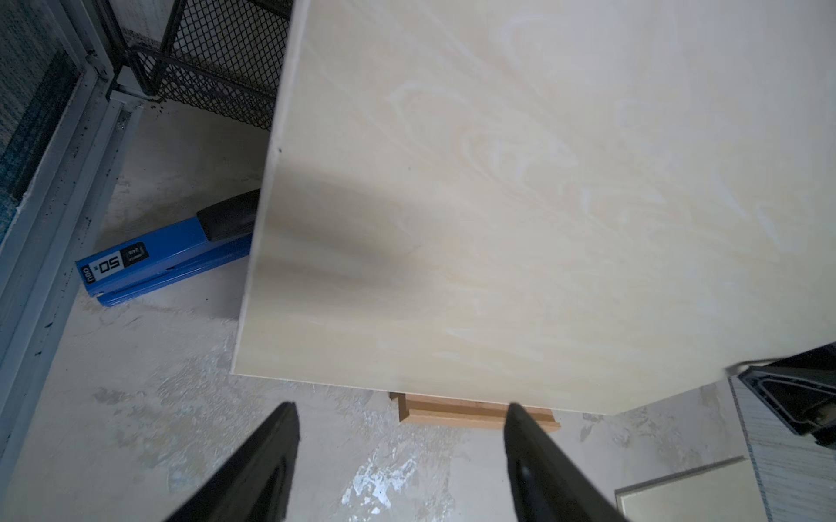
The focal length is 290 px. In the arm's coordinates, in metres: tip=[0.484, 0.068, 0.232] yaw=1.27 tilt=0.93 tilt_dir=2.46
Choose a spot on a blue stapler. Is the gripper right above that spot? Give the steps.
Blue stapler: pixel (158, 261)
Spot straight below the gripper: (304, 391)
Offset right in the picture ≈ -0.120 m
Offset up in the picture ≈ 0.086 m
Picture right, in the arm's axes = (cos(yaw), sin(yaw)) = (cos(1.27), sin(1.27)) = (0.296, 0.955)
Picture up, in the arm's axes = (-sin(yaw), cos(yaw)) = (-0.955, 0.296)
Move = offset right * picture right + offset up * picture up = -0.120 * (0.296, 0.955) + 0.086 * (-0.955, 0.296) = (-0.118, -0.089) m
Target = tip + move = (0.484, 0.068) + (-0.118, -0.089) = (0.366, -0.021) m
Length of the move = sqrt((-0.118)^2 + (-0.089)^2) = 0.148 m
Lined up (within 0.02 m)? 0.148 >= 0.02, so no
